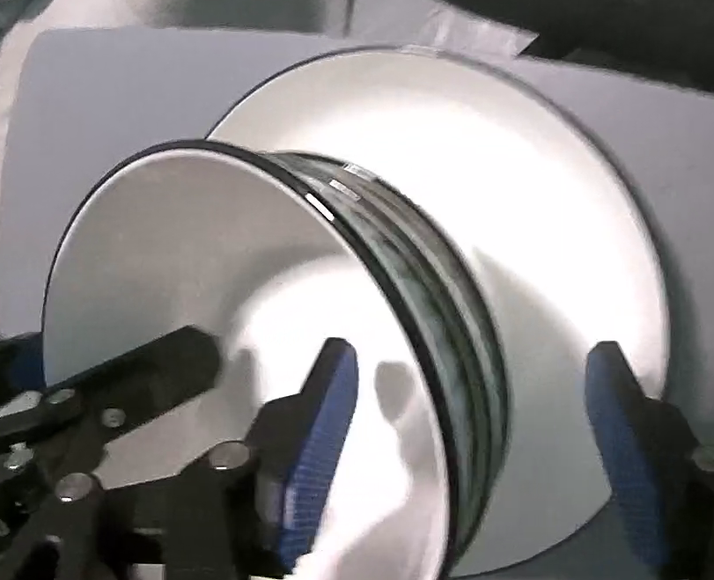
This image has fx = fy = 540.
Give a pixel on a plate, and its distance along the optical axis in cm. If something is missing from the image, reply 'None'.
(579, 194), 13.6 centimetres

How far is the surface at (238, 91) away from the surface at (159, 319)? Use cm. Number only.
13.0

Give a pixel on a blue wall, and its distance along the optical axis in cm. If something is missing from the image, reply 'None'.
None

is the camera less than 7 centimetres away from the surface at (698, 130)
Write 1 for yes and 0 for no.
0

